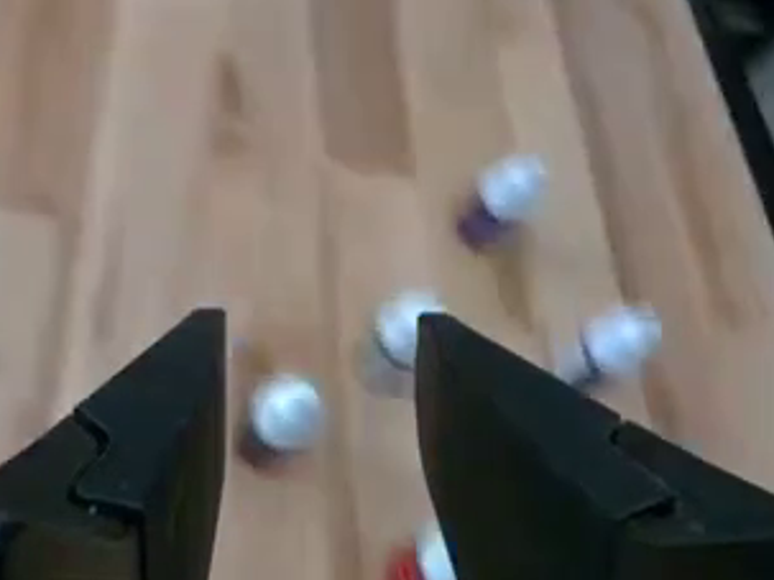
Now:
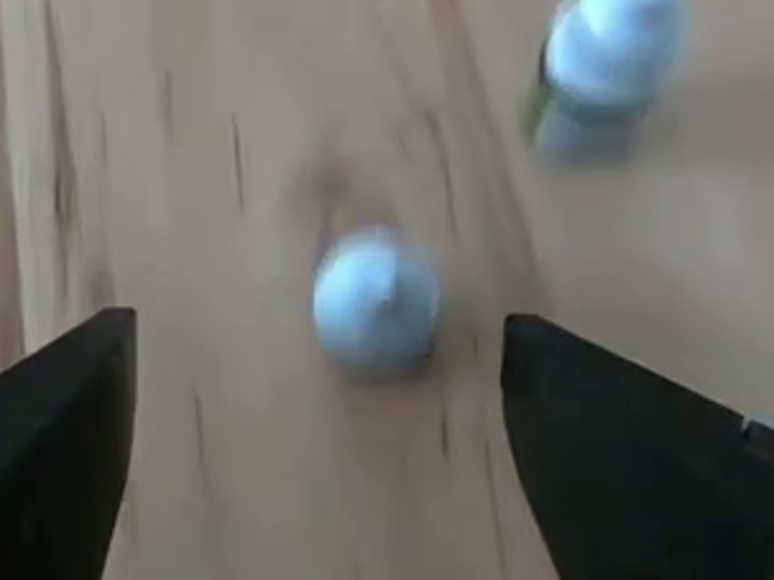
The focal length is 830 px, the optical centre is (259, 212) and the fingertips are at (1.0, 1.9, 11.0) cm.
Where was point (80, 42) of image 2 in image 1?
[132, 236]
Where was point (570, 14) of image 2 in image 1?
[392, 310]
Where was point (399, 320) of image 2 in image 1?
[310, 422]
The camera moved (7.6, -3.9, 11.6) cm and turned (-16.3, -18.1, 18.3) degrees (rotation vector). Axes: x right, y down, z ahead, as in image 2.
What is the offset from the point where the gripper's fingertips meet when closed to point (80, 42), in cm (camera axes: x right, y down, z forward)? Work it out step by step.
Match in image 1: (132, 236)
Lens distortion: small
Without the rotation = (132, 236) rotated by (16.3, 18.1, -18.3) degrees = (369, -5)
Shift in x = 369 - 80 = 289 px
Pixels from centre = 369 - 259 = 110 px
Depth = (focal length * move right - pixels from centre * move ahead) / shift = (830 * 7.6 - 110 * 11.6) / 289 = (6308 - 1276) / 289 = 5032 / 289 = 17.4 cm
Right of the camera = (x - centre x) * depth / focal length = (80 - 259) * 17.4 / 830 = -3.8 cm
Down from the camera = (y - centre y) * depth / focal length = (42 - 212) * 17.4 / 830 = -3.6 cm
From the fingertips = (right, down, depth) - fingertips = (-3.8, -3.6, 17.4) - (1.0, 1.9, 11.0) = (-4.8, -5.5, 6.4) cm
Between the fingers? no
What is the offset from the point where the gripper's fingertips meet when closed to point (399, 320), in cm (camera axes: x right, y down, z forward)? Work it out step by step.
Match in image 1: (310, 422)
Lens distortion: small
Without the rotation = (310, 422) rotated by (16.3, 18.1, -18.3) degrees = (610, 119)
Shift in x = 610 - 399 = 211 px
Pixels from centre = 610 - 259 = 351 px
Depth = (focal length * move right - pixels from centre * move ahead) / shift = (830 * 7.6 - 351 * 11.6) / 211 = (6308 - 4071.6) / 211 = 2236.4 / 211 = 10.6 cm
Right of the camera = (x - centre x) * depth / focal length = (399 - 259) * 10.6 / 830 = 1.8 cm
Down from the camera = (y - centre y) * depth / focal length = (320 - 212) * 10.6 / 830 = 1.4 cm
From the fingertips = (right, down, depth) - fingertips = (1.8, 1.4, 10.6) - (1.0, 1.9, 11.0) = (0.8, -0.5, -0.4) cm
Between the fingers? yes
